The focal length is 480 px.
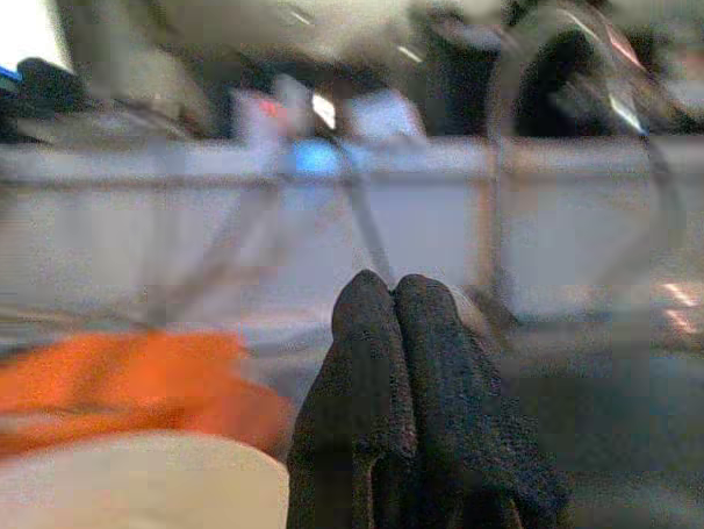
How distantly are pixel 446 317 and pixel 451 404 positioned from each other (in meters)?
0.022

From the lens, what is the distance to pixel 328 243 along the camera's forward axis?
1.725 feet

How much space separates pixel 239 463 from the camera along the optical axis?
197 millimetres

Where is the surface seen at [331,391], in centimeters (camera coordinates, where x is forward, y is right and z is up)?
(6.7, -0.3, -1.8)

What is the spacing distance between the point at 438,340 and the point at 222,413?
33.4 centimetres

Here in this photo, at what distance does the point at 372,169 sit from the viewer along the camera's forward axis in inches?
20.06

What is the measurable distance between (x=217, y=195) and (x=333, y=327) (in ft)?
1.504

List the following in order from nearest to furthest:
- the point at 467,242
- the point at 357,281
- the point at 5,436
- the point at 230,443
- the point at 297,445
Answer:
the point at 297,445 → the point at 357,281 → the point at 230,443 → the point at 5,436 → the point at 467,242

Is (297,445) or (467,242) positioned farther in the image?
(467,242)

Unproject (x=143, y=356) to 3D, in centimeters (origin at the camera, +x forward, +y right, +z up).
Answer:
(42.2, -18.8, -8.3)

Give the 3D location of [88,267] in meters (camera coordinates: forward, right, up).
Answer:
(0.507, -0.285, -0.004)

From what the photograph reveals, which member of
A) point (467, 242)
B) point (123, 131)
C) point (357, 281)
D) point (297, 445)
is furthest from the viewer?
point (467, 242)

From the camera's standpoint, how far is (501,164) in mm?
525

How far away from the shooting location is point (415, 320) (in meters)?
0.082

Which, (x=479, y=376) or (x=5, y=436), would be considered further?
(x=5, y=436)

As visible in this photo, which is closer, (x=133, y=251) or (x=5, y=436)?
(x=5, y=436)

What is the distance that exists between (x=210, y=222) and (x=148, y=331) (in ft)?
0.448

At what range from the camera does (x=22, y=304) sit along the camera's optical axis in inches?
19.92

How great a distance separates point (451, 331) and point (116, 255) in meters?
0.509

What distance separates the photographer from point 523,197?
1.832 ft

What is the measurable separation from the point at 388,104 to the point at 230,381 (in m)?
0.354

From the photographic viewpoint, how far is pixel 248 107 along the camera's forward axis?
55.6 cm

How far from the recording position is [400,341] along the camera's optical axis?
0.076m
